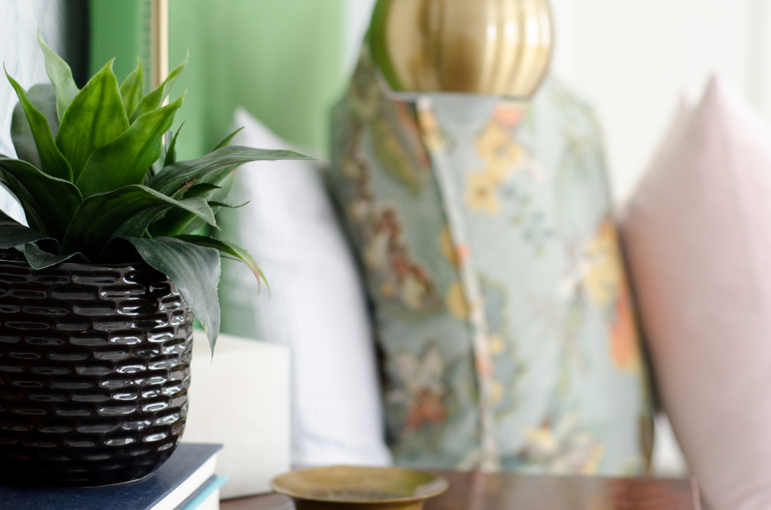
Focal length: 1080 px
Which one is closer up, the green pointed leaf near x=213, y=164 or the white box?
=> green pointed leaf
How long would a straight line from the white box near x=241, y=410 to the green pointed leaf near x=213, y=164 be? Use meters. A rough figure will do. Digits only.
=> 0.24
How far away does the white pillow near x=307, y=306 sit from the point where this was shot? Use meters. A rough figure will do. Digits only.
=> 1.09
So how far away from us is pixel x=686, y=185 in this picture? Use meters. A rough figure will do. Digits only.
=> 1.17
